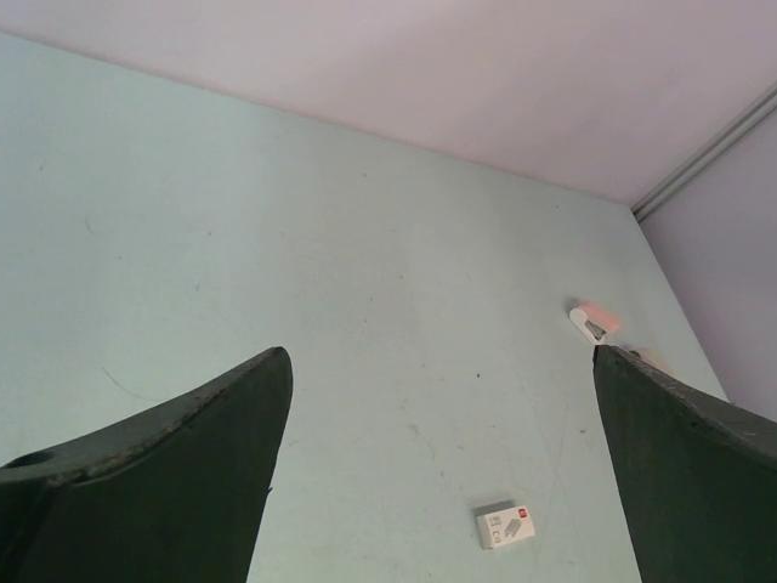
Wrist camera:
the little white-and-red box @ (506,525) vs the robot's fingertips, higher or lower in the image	lower
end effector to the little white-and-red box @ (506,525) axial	2.6 inches
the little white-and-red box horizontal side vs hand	right
